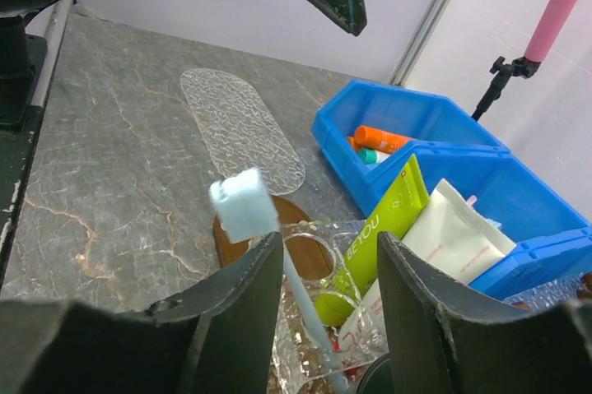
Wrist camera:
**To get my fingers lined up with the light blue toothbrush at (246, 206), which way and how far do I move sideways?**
left by 3.2 cm

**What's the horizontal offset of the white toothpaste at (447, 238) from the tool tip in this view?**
right by 6.2 cm

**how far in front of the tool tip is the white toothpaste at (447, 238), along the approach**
2.1 cm

